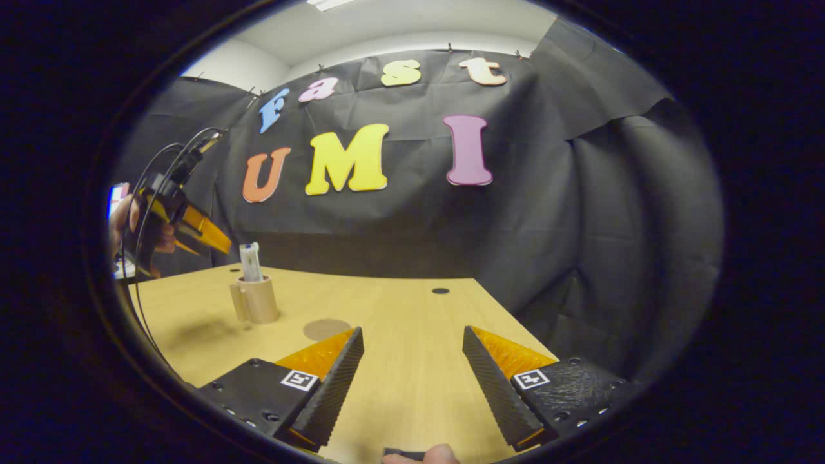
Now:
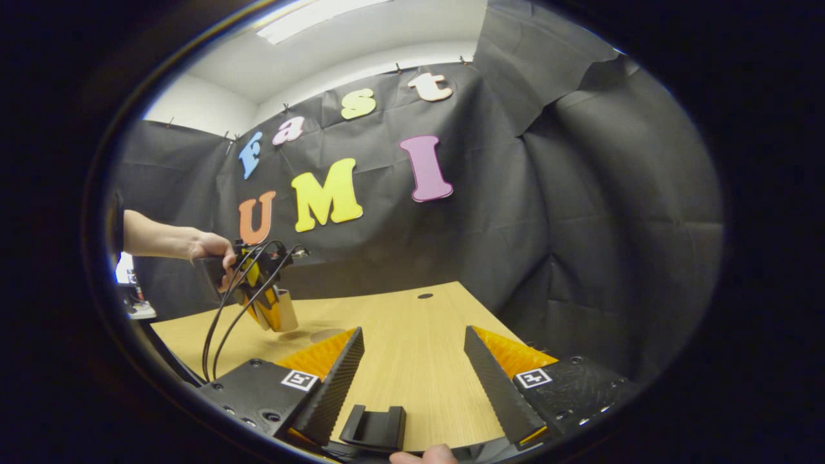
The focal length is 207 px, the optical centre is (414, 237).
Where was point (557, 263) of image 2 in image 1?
[579, 279]
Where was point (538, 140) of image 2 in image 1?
[590, 149]
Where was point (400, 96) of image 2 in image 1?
[448, 73]
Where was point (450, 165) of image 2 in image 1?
[492, 153]
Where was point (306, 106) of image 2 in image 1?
[343, 68]
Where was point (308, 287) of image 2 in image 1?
[308, 258]
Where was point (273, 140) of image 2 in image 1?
[300, 97]
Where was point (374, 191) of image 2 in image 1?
[404, 163]
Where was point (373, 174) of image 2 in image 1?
[406, 145]
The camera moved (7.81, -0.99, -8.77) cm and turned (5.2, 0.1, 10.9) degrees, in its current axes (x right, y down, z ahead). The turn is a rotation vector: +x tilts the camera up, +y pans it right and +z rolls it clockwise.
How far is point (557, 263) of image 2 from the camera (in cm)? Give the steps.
In image 1: (579, 279)
Lens distortion: too large to triangulate
Depth by eye ≈ 61.8 cm
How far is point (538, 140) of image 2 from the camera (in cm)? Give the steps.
In image 1: (590, 149)
Lens distortion: too large to triangulate
Depth by eye ≈ 55.9 cm
